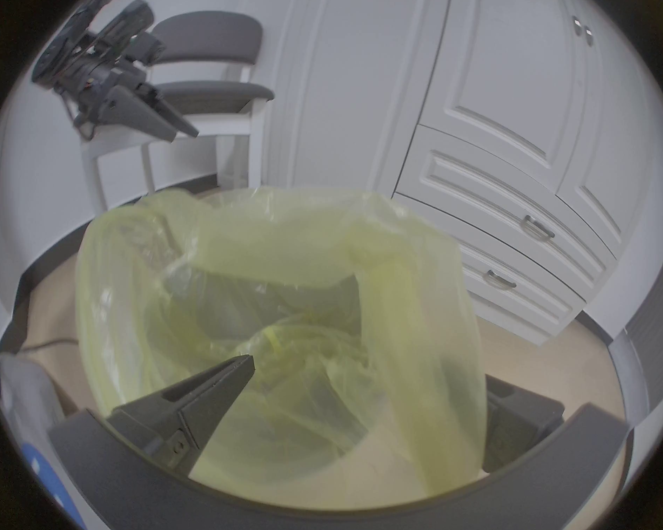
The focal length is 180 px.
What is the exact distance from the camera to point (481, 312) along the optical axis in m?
0.495

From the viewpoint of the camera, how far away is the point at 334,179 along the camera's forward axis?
0.516 m

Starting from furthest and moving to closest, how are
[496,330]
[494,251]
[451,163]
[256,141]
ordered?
[496,330] → [494,251] → [451,163] → [256,141]

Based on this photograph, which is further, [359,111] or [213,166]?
[213,166]

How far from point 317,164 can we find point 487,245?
0.541 metres

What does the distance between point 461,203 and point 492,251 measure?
0.164 metres

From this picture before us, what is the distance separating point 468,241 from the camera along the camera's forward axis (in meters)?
0.418

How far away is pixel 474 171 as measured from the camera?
1.092 ft

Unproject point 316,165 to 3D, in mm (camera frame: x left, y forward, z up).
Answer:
(47, 518, 304)

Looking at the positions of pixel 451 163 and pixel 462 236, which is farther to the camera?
pixel 462 236

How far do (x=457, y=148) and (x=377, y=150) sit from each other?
0.200 meters

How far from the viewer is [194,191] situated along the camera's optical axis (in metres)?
0.836

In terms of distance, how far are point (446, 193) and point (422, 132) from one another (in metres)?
0.161

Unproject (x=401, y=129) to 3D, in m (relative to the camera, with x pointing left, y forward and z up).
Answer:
(-0.171, 0.365, 0.331)

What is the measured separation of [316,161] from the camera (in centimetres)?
51.0

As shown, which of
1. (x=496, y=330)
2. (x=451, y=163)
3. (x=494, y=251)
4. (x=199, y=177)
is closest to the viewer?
(x=451, y=163)

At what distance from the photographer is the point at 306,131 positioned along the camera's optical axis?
471 mm

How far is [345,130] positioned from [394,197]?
0.751ft

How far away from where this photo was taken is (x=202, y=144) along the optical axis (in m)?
0.733

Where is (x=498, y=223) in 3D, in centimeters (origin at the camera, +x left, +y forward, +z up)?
(-42.6, 35.5, 10.7)

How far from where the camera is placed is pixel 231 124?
252 mm

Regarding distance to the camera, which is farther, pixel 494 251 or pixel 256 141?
pixel 494 251

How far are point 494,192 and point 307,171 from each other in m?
0.532
